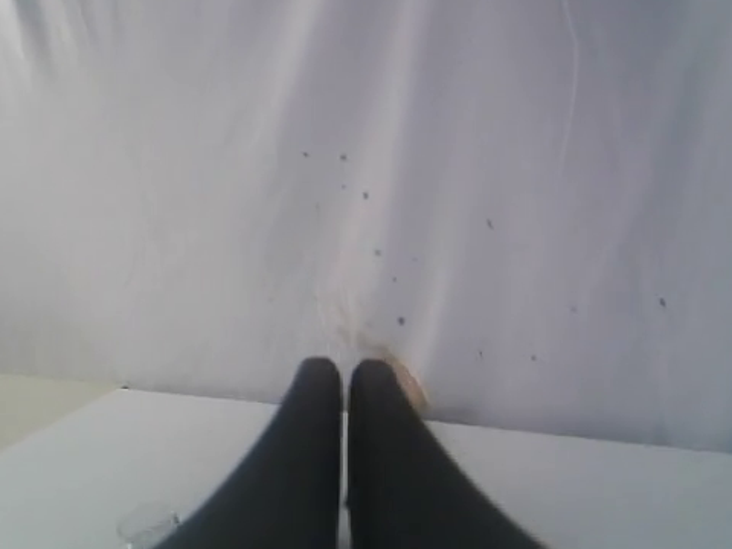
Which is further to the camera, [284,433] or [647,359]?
[647,359]

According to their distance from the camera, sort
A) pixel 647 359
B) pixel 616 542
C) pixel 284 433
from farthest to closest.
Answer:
pixel 647 359 > pixel 616 542 > pixel 284 433

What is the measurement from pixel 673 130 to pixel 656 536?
0.382 meters

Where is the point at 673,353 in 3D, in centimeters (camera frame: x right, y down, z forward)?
(32.9, 8.3, 83.4)

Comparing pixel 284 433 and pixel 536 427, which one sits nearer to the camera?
pixel 284 433

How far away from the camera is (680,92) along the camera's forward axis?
746 mm

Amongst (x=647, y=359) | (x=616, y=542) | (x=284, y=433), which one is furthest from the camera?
(x=647, y=359)

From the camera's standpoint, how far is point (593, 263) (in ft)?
2.773

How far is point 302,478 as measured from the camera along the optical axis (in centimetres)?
8.4

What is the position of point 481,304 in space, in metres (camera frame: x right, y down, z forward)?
(0.141, 0.036, 0.933)

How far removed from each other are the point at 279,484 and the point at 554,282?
2.705 feet

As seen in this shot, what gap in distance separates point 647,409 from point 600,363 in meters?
0.069

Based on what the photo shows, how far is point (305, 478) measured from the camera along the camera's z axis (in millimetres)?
84

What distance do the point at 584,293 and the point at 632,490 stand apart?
8.36 inches

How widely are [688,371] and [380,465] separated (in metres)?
0.823

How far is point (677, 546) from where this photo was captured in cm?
67.2

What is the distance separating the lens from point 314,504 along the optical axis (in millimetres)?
79

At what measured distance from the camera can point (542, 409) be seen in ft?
3.090

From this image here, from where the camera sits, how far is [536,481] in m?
0.827

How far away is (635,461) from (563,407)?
0.119 metres

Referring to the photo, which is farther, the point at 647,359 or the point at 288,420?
the point at 647,359

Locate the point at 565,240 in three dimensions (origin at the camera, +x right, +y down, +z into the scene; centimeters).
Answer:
(22.2, -3.9, 85.1)

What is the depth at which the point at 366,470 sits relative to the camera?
0.294 ft
